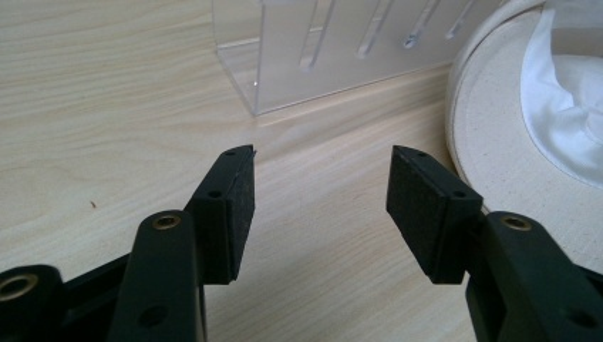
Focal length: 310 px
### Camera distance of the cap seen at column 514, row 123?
17.8 centimetres.

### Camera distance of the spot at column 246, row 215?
9.5 centimetres.

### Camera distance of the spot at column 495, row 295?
6.6 centimetres.

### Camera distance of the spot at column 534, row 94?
18.4 centimetres.

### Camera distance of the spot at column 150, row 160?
15.3 centimetres.

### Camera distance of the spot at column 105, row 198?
13.8 centimetres.

